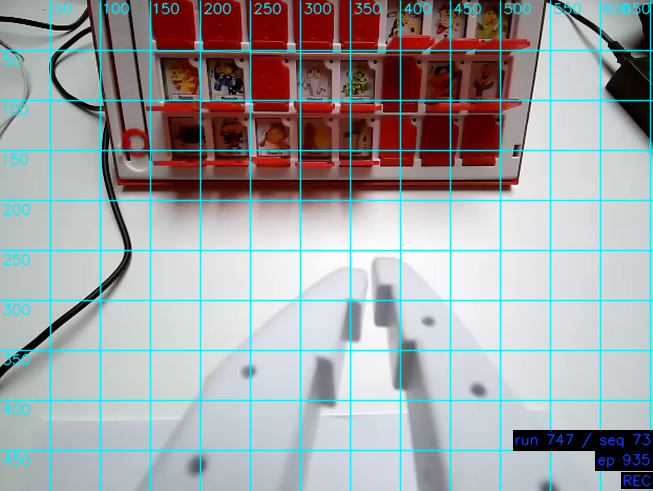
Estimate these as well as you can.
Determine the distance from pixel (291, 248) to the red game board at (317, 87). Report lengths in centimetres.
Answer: 11.9 cm
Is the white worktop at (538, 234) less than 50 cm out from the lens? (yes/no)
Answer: yes
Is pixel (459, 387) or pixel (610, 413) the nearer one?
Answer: pixel (459, 387)
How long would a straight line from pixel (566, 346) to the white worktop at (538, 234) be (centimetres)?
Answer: 8.2 cm
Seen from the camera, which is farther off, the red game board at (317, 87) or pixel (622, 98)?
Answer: pixel (622, 98)
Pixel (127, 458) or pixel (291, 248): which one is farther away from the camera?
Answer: pixel (291, 248)
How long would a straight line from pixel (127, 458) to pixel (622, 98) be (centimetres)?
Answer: 47.6 cm
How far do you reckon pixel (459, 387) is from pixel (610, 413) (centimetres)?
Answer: 22.4 cm
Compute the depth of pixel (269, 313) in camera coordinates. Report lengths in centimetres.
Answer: 24.1 cm
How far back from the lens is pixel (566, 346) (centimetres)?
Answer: 23.3 cm
